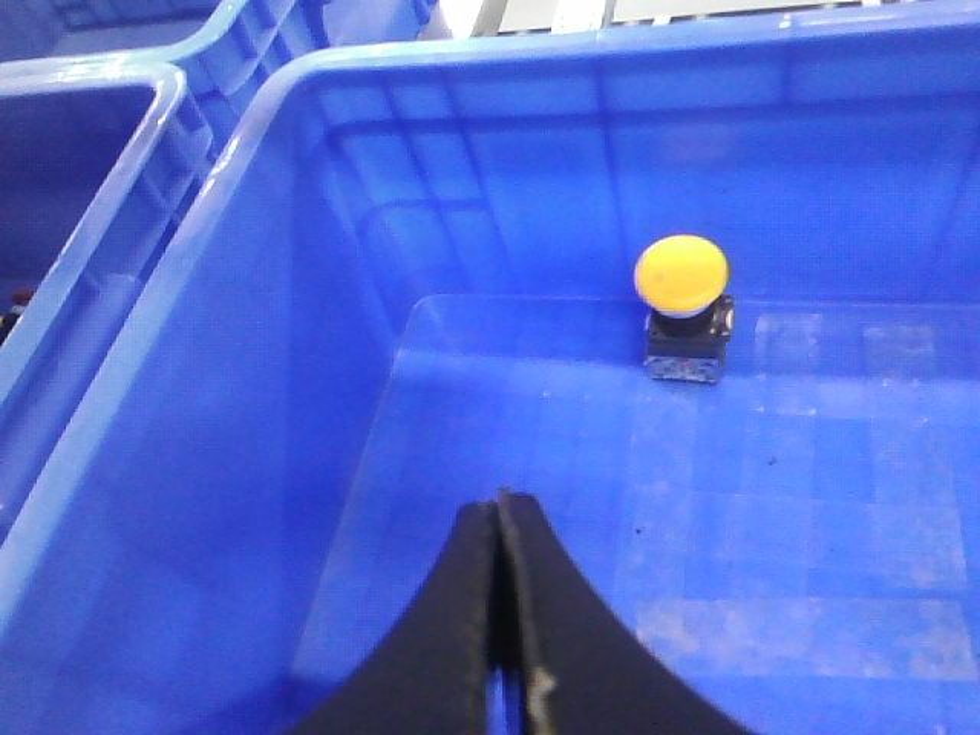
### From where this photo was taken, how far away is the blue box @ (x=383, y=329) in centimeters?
40

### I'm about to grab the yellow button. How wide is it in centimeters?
4

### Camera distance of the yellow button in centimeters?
31

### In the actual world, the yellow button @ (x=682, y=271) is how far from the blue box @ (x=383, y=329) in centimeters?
17

